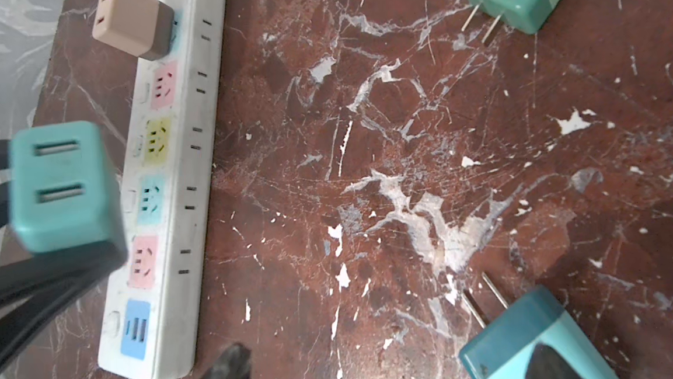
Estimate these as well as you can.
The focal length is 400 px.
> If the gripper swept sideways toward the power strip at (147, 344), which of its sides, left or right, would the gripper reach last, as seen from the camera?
left
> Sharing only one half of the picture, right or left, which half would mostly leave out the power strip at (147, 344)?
right
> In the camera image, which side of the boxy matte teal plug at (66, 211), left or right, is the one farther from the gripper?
left
